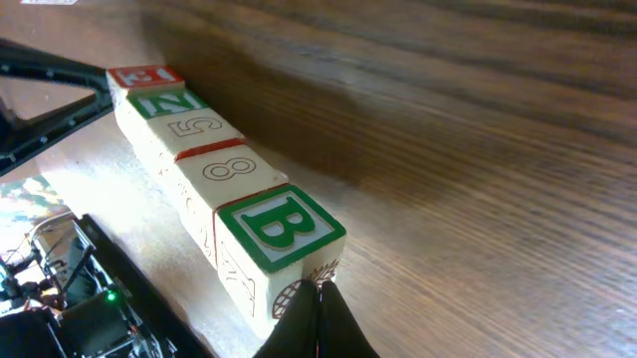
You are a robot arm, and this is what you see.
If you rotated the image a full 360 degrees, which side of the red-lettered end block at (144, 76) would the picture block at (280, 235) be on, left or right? Right
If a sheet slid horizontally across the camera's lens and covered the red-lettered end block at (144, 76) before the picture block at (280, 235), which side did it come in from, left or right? Left
